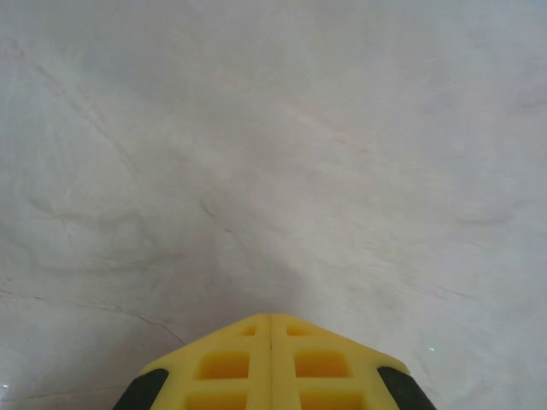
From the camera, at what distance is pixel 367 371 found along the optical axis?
0.203 ft

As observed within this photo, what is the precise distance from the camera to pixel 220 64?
0.163m

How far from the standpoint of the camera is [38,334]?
0.151 m

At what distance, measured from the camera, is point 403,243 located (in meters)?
0.210

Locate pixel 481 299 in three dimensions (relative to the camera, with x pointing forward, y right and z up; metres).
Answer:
(0.238, 0.153, -0.067)

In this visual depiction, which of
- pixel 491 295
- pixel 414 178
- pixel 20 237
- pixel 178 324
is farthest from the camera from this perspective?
pixel 491 295

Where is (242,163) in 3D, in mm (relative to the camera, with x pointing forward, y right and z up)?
(172, -13, 22)

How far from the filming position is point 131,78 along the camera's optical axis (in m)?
0.151

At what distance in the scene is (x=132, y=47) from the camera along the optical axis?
0.491ft

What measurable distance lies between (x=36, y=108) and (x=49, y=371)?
0.391 ft

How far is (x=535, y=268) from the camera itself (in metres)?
0.253

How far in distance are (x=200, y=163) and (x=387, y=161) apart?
0.361 feet

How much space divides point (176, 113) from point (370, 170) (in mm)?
112

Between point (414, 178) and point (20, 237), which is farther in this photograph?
point (414, 178)

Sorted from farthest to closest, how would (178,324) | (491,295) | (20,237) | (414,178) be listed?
(491,295) → (414,178) → (178,324) → (20,237)

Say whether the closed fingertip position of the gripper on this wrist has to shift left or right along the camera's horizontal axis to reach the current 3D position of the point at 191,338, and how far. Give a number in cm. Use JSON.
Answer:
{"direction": "left", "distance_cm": 4.1}

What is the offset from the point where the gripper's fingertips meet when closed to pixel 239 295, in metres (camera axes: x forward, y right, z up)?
(0.087, -0.016, -0.012)

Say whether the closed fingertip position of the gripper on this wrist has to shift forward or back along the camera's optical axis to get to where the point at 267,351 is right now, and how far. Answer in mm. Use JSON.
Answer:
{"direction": "back", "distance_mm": 22}

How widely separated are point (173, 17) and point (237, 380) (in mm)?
156

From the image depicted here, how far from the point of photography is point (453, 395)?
240mm

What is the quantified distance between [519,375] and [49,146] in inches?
13.84

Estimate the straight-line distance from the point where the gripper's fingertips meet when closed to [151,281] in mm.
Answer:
92

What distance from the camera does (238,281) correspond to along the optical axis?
178 millimetres

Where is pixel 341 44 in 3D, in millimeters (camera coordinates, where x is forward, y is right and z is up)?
(182, 40, 88)

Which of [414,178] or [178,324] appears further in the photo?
[414,178]

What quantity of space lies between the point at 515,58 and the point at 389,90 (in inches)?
4.11
